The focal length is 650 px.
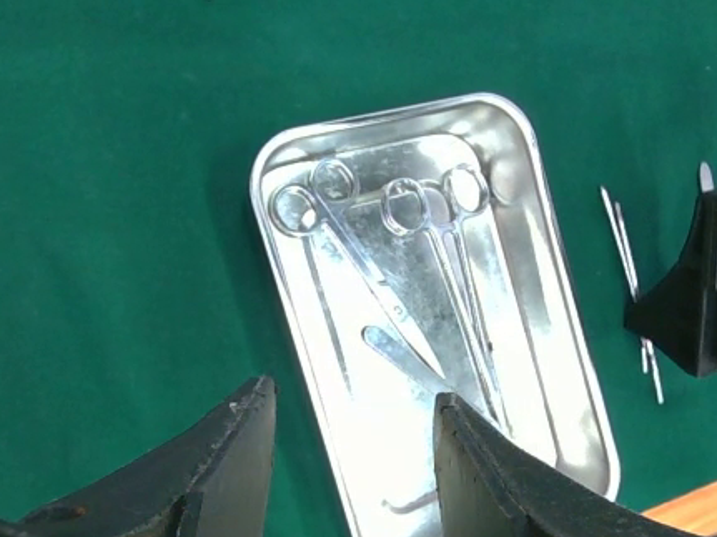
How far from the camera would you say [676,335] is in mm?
375

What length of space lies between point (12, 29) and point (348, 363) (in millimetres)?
224

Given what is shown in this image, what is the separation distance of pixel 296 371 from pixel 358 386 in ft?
0.118

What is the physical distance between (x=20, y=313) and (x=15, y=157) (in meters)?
0.070

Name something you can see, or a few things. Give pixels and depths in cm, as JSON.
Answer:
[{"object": "tray", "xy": [564, 308], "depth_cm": 36.0}]

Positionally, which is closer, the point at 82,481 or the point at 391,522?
the point at 82,481

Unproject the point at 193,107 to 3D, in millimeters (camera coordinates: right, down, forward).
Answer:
(-82, -79, 328)

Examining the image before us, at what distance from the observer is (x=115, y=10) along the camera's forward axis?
12.51 inches

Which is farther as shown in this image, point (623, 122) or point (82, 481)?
point (623, 122)

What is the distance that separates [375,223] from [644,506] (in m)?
0.261

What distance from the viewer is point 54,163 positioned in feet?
0.982

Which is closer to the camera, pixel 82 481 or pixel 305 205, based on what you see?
pixel 82 481

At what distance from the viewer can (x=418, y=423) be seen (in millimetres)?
358

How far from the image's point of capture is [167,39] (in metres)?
0.326

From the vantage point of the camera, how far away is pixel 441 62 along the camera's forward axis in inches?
15.27

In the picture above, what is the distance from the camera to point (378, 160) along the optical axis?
36.5cm

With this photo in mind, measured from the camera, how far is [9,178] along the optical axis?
292 millimetres

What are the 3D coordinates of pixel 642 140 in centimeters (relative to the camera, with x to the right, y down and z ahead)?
(19.1, -8.5, 44.3)
